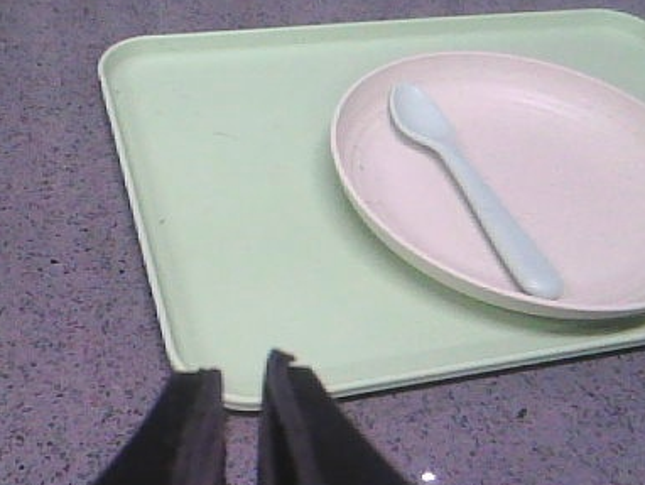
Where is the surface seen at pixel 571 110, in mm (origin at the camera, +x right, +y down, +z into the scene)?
(142, -76, 492)

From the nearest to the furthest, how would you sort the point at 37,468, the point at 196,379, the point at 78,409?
the point at 196,379
the point at 37,468
the point at 78,409

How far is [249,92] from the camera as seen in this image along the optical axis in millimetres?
487

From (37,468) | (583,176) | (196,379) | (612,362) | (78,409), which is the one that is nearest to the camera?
(196,379)

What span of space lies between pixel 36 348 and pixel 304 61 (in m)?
0.26

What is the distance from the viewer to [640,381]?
37.8 centimetres

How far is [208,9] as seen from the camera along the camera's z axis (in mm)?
552

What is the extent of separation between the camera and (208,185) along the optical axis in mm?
424

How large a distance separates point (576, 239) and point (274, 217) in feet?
0.49

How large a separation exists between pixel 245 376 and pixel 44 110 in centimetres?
20.6

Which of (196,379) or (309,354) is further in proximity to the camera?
(309,354)

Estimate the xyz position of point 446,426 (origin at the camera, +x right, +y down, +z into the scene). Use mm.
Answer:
(50, 74, 344)

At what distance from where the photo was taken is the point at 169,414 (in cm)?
10.1

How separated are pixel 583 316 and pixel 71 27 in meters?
0.35

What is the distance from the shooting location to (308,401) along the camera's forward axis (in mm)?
106

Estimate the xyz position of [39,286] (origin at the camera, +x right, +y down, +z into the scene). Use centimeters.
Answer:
(-12.6, 2.0, 36.0)

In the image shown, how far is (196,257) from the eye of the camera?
38.6 centimetres

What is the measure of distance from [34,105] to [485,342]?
27.2 cm

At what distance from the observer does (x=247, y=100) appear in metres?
0.48

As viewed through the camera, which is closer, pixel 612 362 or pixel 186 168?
pixel 612 362

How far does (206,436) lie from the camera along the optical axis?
3.92 inches

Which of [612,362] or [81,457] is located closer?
[81,457]

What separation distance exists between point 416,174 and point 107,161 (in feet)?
0.54
